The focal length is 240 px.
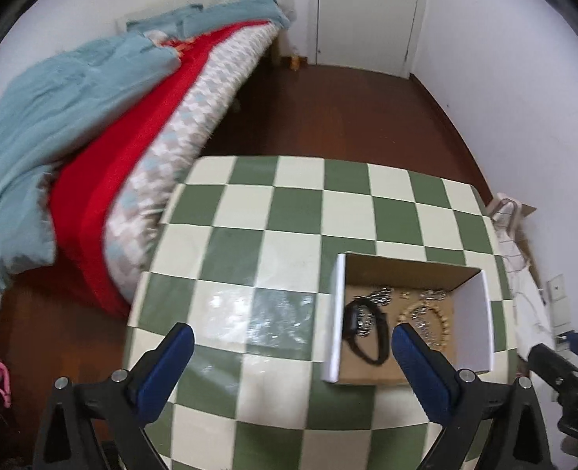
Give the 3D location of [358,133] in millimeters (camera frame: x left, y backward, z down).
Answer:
(-365, -1162, -543)

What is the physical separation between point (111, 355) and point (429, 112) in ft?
7.36

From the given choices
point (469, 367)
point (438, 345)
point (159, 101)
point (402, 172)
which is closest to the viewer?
point (469, 367)

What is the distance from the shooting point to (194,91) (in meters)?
0.54

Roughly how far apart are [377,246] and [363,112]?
1.29 meters

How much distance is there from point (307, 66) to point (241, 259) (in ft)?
6.91

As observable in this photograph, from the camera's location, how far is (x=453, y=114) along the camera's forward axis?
114.1 centimetres

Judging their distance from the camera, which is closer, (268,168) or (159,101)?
(268,168)

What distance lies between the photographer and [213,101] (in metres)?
0.56

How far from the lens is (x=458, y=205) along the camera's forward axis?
34.7cm

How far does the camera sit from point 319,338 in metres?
0.25

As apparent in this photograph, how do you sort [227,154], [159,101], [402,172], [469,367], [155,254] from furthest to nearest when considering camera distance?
[227,154] > [159,101] > [402,172] > [155,254] > [469,367]

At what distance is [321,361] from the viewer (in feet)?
0.77

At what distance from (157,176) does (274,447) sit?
0.45 metres

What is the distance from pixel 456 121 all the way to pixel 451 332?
149.0 centimetres

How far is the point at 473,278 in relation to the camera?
0.733 feet

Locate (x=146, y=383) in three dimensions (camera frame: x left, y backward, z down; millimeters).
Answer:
(49, -59, 49)

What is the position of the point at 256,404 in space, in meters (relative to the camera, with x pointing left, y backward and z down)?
(0.036, -0.210, 0.180)

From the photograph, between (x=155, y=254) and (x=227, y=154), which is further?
(x=227, y=154)

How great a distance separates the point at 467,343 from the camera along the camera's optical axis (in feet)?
0.67

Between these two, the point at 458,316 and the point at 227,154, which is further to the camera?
the point at 227,154

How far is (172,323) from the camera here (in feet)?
0.84

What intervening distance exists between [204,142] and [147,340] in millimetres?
441
